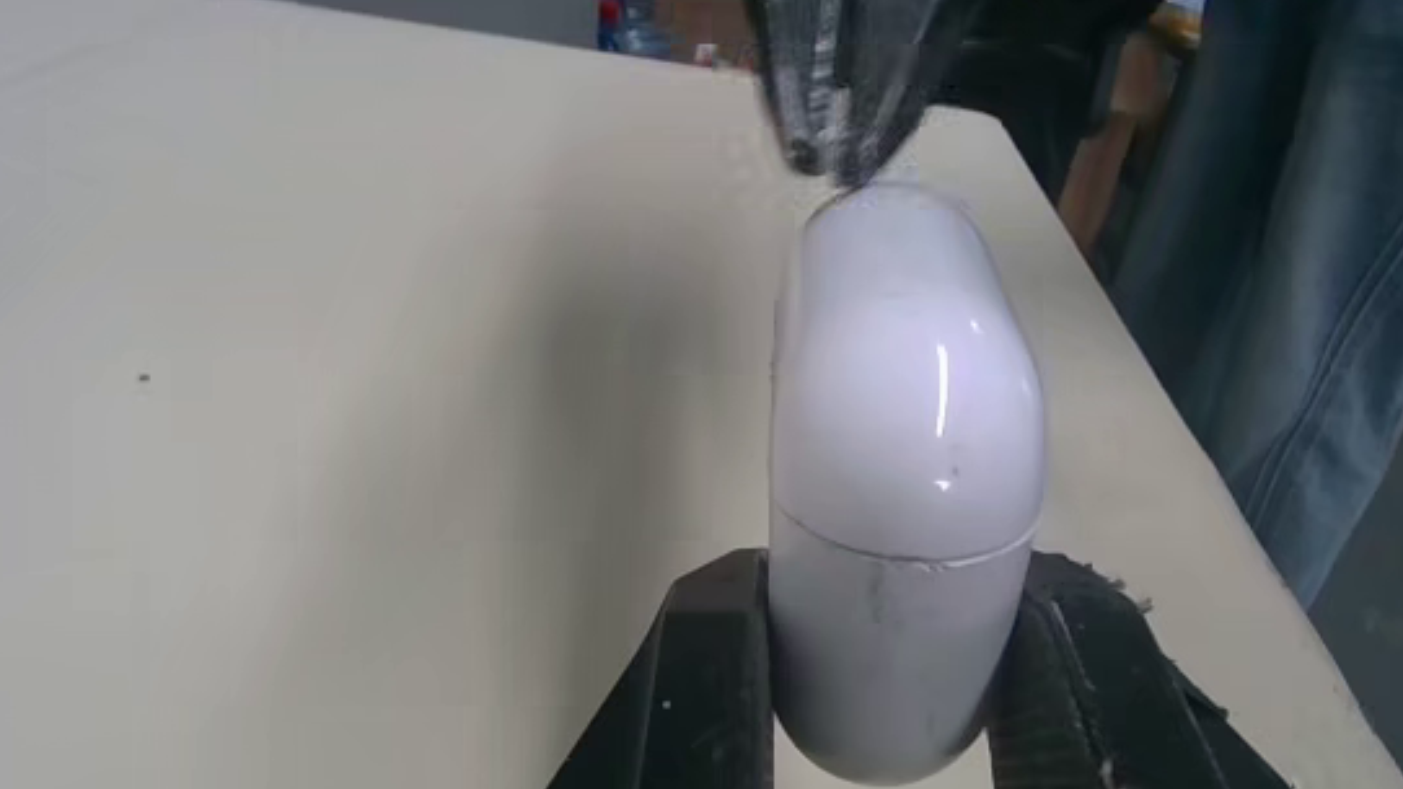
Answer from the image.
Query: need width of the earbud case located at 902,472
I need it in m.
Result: That'd be about 0.019 m.
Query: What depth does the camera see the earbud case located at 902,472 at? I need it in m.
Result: The earbud case located at 902,472 sits about 0.067 m away.
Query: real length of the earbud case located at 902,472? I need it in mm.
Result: Roughly 49 mm.
